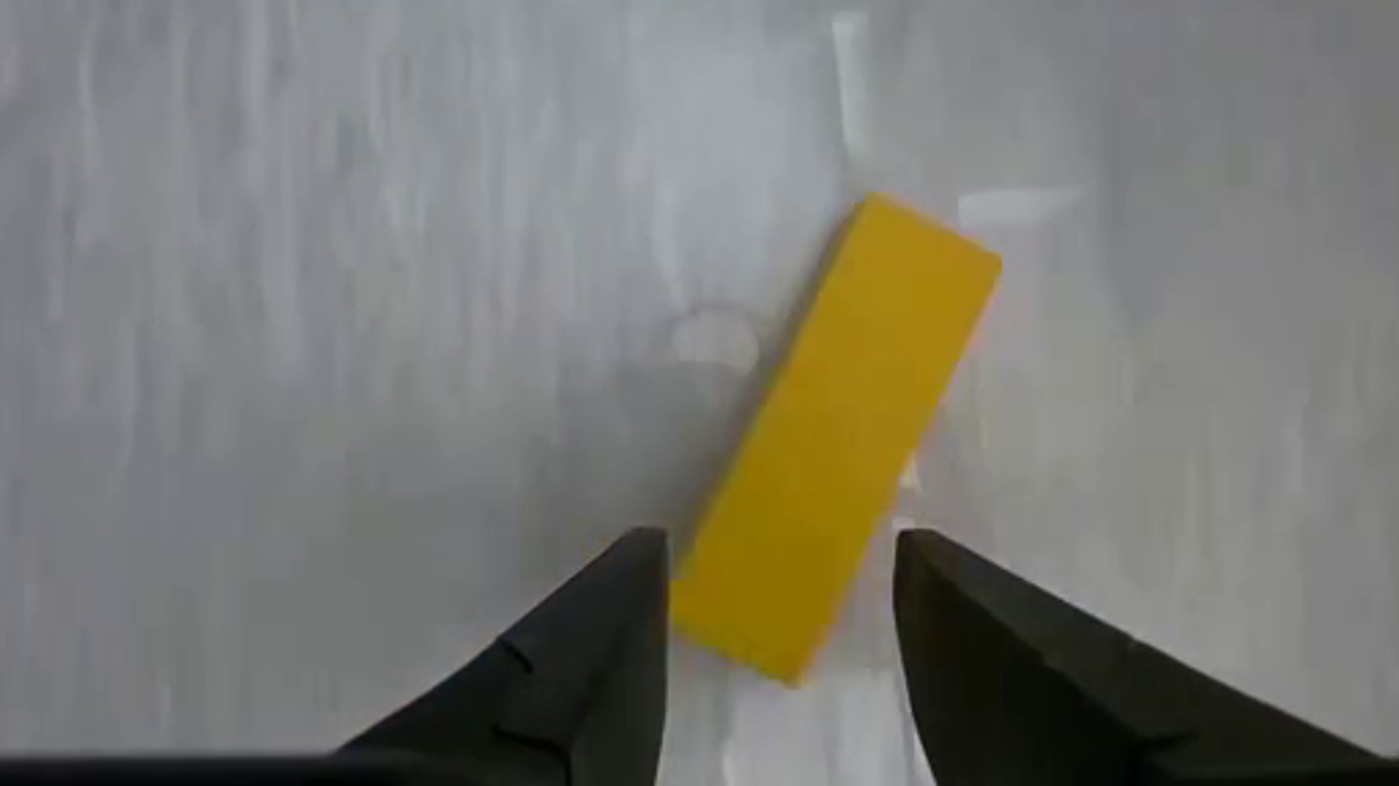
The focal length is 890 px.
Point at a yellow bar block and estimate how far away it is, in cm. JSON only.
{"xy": [839, 436], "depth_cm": 13.7}
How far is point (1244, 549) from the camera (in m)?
0.152
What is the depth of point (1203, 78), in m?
0.155
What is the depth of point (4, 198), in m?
0.146
